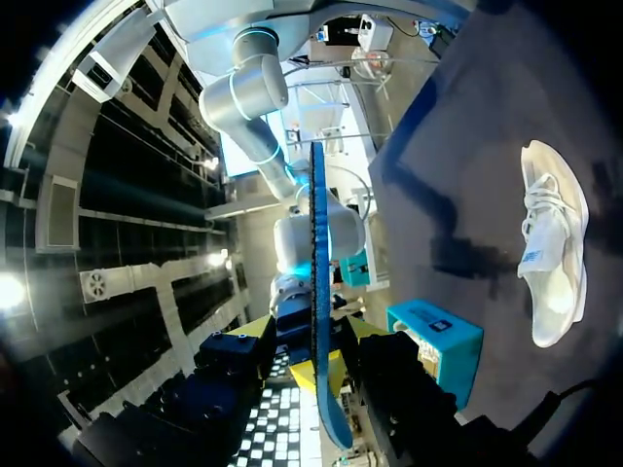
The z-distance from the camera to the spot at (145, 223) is 155.3 inches.
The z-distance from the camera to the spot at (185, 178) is 210.1 inches.
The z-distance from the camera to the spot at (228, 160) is 72.2 inches.
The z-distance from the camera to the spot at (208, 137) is 243.8 inches.
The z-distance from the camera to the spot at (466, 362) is 12.7 inches.
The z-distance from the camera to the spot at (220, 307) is 267.8 inches.
